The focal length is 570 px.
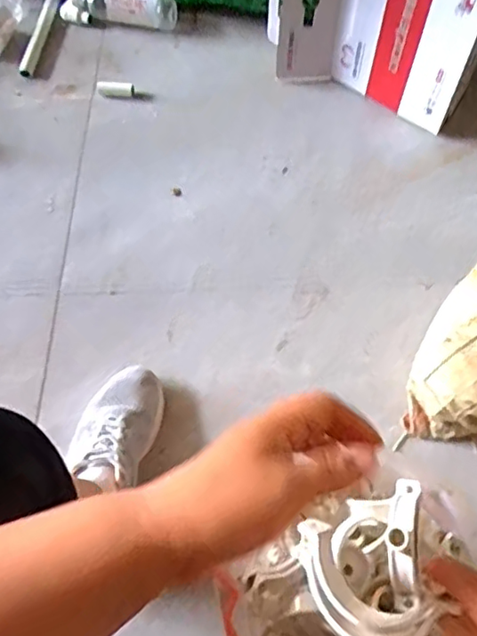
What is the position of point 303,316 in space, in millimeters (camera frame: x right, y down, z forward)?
(103, -5, 895)

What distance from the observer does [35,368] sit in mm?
857

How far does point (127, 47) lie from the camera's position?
48.69 inches

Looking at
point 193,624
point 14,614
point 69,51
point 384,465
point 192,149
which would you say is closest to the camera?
point 14,614

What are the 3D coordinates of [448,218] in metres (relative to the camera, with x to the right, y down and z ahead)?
(0.371, -0.176, 0.978)

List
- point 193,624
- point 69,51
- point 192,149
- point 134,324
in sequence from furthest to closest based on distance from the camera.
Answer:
point 69,51, point 192,149, point 134,324, point 193,624

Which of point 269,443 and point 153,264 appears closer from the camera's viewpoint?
point 269,443

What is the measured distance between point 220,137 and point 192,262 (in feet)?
1.006

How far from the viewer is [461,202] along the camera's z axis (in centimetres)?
99.2

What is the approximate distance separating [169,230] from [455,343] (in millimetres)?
502

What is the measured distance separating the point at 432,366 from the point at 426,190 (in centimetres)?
38.4

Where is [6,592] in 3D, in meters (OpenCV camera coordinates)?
(-0.097, 0.113, 0.266)

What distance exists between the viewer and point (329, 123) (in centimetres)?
111.0

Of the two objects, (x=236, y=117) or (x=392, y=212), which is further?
(x=236, y=117)

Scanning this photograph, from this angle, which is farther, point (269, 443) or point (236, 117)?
point (236, 117)

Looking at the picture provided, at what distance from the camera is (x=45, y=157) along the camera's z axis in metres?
1.044

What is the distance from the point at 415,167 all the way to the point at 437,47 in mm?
218

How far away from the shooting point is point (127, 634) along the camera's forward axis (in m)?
0.726

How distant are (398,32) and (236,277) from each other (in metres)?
0.550

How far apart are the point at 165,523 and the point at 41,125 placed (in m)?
0.980

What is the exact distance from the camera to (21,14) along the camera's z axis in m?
1.243

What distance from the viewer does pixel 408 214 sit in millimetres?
982

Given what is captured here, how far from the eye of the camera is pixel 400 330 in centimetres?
88.4
